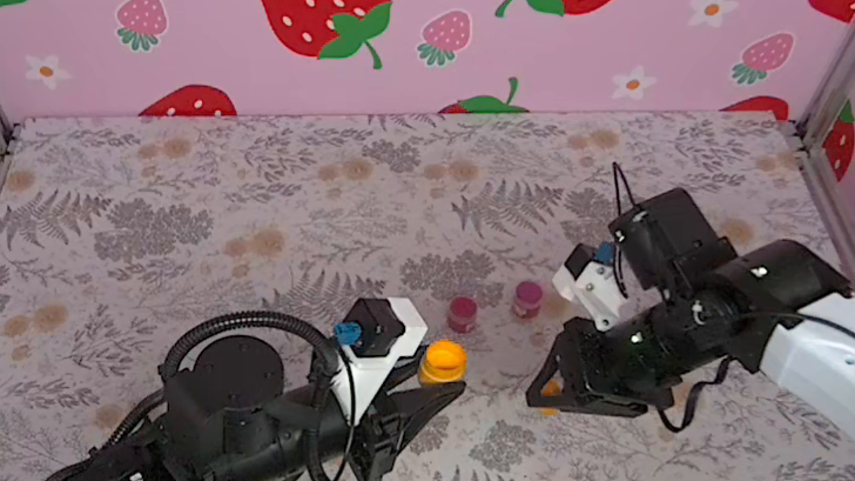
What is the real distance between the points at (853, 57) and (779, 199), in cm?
21.4
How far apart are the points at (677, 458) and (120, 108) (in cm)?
86.7
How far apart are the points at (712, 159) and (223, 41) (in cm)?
70.0
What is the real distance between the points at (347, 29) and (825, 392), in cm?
77.8
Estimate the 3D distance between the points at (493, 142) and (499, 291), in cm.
25.7
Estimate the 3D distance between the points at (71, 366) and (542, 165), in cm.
67.1
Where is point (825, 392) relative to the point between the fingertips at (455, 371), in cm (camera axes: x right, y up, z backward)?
21.0, 1.5, 14.6
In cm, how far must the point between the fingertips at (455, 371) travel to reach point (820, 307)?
26.0
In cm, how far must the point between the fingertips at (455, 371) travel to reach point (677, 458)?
39.8
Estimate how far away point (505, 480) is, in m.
0.91
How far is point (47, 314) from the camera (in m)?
1.05
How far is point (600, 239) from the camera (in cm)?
111.2
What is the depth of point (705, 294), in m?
0.57
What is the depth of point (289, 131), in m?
1.24
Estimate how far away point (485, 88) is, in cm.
122.9
